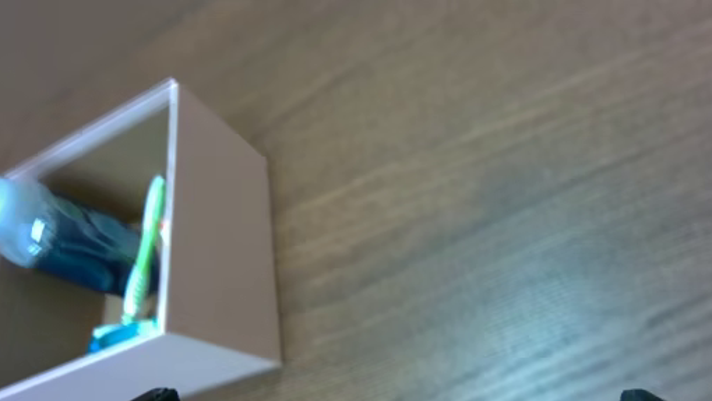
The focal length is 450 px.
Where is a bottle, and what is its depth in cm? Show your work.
Position in the image: (55, 236)
Edge pixels: (24, 265), (49, 191)
Apparent span = √((49 - 24)² + (265 - 191)²) = 78 px
Physical span ≈ 5.5 cm
Distance = focal length · physical span / apparent span = 450 · 5.5 / 78 = 31.7 cm
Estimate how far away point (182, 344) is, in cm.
24.3
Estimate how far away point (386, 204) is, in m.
0.33
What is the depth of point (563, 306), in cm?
25.3
